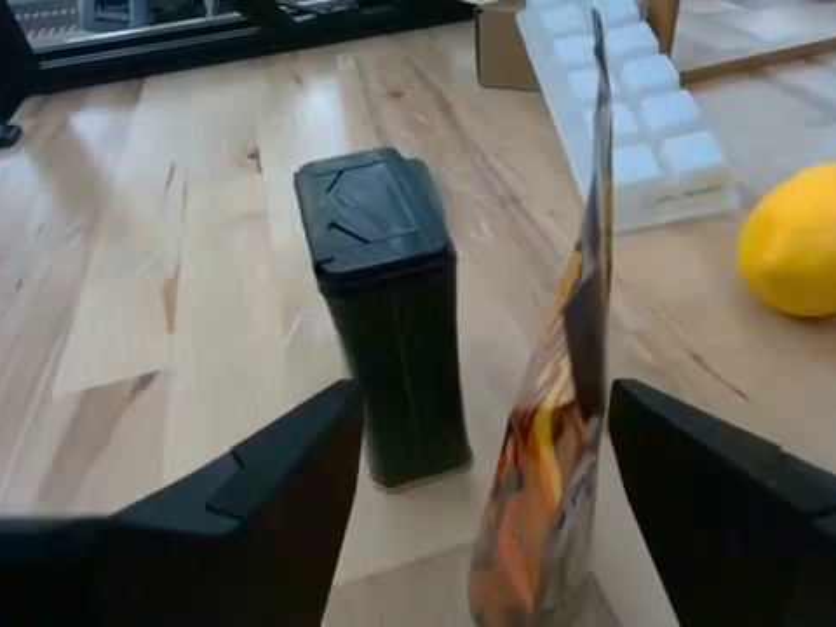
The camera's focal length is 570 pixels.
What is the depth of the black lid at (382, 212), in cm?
14.0
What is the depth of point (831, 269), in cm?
18.6
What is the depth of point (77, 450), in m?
0.19
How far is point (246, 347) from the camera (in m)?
0.22
